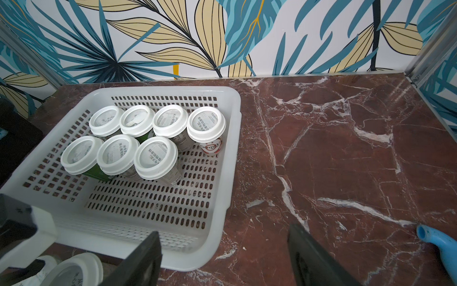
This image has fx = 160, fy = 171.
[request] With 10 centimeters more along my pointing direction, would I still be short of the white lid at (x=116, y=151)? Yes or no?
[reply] Yes.
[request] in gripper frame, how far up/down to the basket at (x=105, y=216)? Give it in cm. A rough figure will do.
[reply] down: 16
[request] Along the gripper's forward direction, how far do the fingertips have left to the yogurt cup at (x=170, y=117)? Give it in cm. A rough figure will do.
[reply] 24
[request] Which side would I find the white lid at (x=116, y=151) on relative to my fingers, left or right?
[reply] left
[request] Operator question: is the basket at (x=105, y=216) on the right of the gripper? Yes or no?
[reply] No.
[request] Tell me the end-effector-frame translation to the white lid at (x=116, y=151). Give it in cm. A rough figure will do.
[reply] left: 20, then down: 6, then forward: 19
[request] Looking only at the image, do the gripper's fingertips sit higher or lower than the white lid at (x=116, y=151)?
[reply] Lower.
